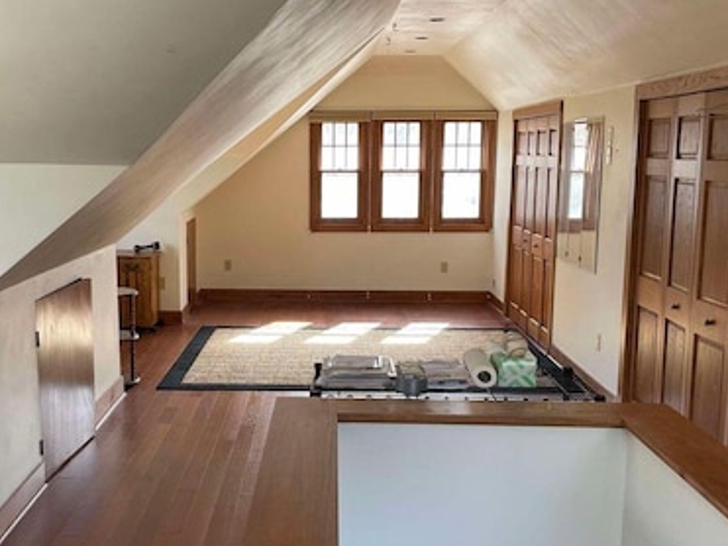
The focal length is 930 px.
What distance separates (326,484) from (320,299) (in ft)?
24.8

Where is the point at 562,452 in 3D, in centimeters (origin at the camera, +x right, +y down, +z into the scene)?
(54, 49, 256)

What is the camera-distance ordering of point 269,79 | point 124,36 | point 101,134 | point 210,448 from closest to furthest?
point 124,36, point 101,134, point 269,79, point 210,448

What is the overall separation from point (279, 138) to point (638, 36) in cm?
529

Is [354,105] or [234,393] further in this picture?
[354,105]

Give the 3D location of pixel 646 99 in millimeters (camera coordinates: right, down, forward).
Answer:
(1542, -947, 5309)

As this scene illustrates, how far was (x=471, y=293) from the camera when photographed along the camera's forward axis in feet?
31.9

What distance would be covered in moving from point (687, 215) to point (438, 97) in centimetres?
495

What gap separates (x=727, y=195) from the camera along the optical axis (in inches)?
172

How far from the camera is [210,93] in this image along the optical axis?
9.00ft

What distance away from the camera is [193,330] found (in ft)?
26.6

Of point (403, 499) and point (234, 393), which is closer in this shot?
point (403, 499)

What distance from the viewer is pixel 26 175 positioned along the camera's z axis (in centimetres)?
326

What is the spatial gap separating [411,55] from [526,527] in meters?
7.11

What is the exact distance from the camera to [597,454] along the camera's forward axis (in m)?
2.55

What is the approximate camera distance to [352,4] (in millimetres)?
3380

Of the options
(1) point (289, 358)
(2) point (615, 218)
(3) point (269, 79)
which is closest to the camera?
(3) point (269, 79)

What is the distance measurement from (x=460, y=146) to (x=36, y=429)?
6.32 meters

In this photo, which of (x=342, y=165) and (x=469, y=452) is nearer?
(x=469, y=452)

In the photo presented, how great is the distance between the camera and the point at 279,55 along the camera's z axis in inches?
123

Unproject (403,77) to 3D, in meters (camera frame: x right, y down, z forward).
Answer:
(0.38, -1.93, 9.42)

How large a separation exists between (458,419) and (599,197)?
154 inches

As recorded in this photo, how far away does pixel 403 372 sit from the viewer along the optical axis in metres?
3.71
